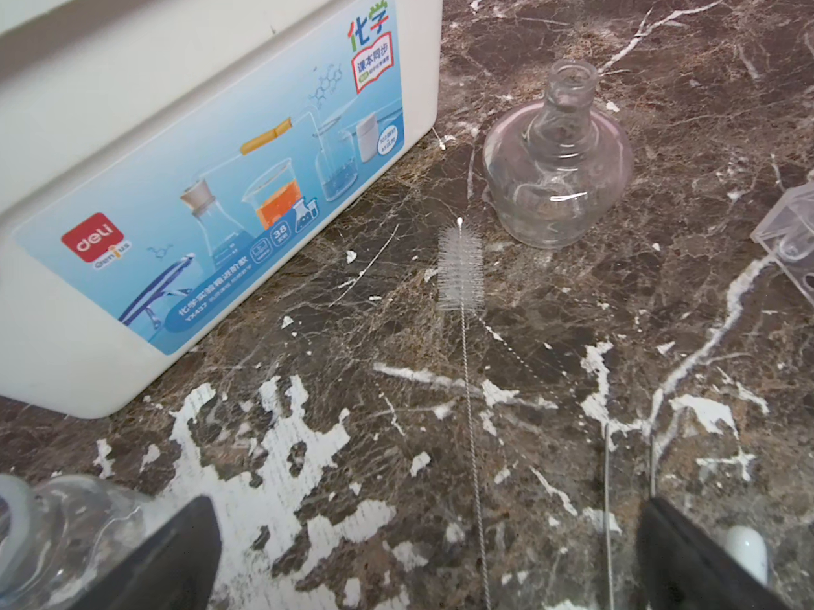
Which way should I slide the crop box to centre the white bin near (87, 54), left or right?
left
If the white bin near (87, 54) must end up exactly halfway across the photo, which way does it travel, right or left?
right
